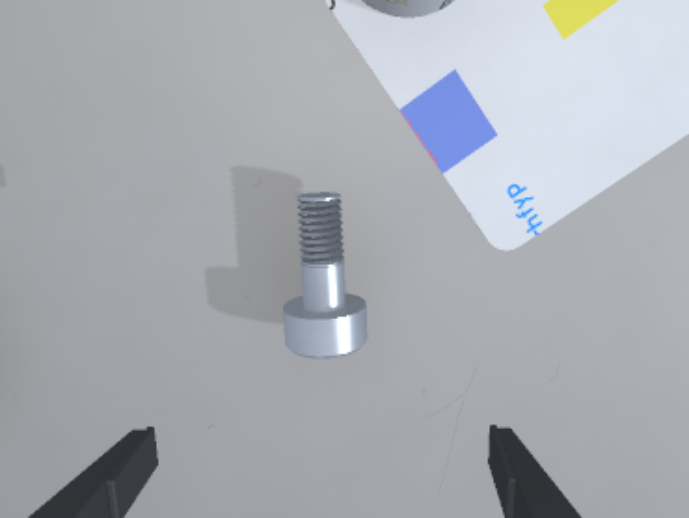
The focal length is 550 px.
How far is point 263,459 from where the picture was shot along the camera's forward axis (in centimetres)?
29.7

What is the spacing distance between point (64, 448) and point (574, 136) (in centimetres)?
30.1

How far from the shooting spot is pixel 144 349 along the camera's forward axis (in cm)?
28.6

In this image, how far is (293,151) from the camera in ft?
0.841

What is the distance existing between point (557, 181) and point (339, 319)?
0.394 ft

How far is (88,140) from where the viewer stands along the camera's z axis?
0.857 ft

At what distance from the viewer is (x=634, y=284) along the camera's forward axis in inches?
10.31

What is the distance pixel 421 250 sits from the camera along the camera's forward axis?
0.264 metres

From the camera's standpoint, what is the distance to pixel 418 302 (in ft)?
0.889

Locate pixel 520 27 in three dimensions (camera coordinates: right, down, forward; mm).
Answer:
(78, -102, 236)

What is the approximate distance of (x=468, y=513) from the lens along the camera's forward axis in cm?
29.9

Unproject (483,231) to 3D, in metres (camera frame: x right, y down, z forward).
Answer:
(0.067, -0.013, 0.260)
